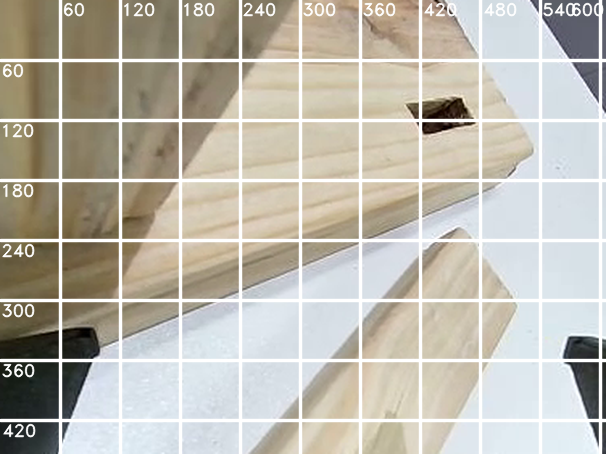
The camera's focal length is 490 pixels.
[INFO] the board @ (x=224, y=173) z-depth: 12.5 centimeters
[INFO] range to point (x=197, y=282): 11.2 centimeters
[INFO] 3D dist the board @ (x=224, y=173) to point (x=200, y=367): 4.9 centimeters
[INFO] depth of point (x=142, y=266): 10.3 centimeters
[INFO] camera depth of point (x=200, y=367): 12.2 centimeters
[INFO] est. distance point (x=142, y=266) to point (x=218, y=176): 3.1 centimeters
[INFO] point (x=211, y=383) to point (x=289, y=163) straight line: 6.2 centimeters
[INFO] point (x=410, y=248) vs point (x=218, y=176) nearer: point (x=218, y=176)
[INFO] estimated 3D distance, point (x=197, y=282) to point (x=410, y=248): 9.8 centimeters
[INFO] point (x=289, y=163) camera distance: 13.7 centimeters
